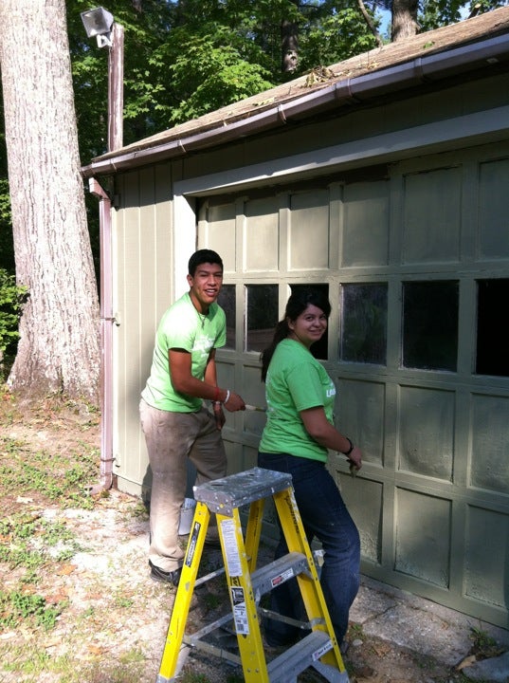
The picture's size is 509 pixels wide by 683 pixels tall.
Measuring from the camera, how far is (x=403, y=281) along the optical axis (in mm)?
3555

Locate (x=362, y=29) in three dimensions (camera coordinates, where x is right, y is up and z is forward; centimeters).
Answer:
(282, 813, 1594)

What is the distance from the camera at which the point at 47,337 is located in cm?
823

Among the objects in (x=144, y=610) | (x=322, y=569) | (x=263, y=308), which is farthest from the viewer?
(x=263, y=308)

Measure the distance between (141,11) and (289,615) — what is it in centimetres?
1856

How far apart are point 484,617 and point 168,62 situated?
51.2ft

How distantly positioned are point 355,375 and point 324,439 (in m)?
1.21

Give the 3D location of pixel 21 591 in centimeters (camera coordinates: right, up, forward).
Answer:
(-140, -150, 367)

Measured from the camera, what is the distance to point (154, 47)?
16406mm

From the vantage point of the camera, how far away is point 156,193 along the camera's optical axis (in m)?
5.07

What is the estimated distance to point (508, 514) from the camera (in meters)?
3.10

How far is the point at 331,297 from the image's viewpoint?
396cm

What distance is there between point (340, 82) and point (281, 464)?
205 cm

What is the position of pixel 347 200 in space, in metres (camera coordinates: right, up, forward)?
(0.59, 0.89, 3.85)

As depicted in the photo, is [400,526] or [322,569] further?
[400,526]

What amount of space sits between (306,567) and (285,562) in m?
0.09

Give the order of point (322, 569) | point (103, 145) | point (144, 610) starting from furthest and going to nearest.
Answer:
point (103, 145), point (144, 610), point (322, 569)

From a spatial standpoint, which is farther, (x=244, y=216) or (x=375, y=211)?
(x=244, y=216)

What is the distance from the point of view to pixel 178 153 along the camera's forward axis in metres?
4.43

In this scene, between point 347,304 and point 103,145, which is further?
point 103,145

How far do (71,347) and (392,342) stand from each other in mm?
5682

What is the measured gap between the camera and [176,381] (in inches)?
132

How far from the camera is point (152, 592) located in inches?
146
